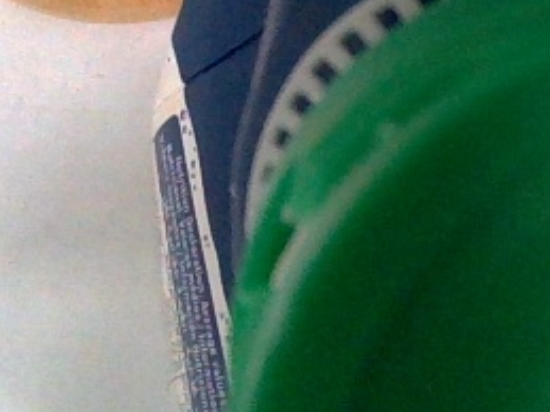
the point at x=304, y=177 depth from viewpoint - 66 mm
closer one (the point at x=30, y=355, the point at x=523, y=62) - the point at x=523, y=62
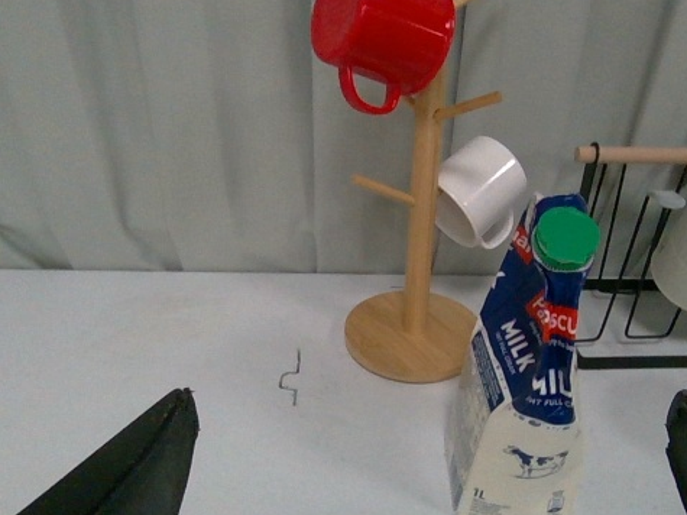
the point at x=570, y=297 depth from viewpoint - 280 mm
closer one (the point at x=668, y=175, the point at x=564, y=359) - the point at x=564, y=359
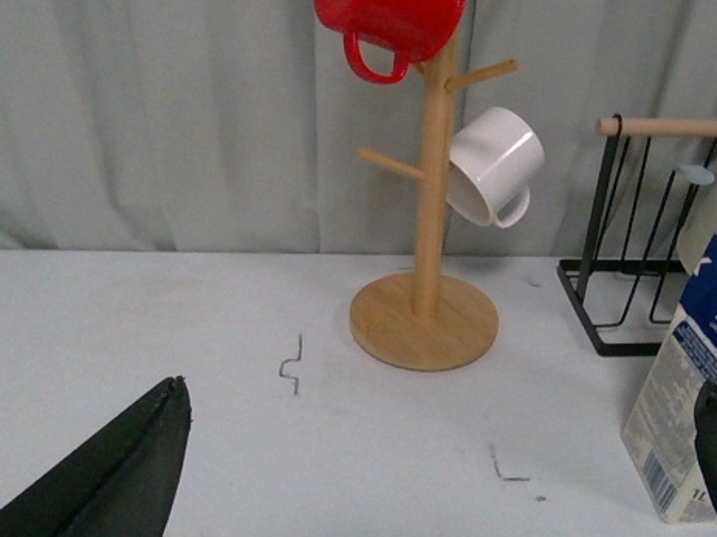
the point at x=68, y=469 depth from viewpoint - 78 mm
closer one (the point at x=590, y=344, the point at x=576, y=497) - the point at x=576, y=497
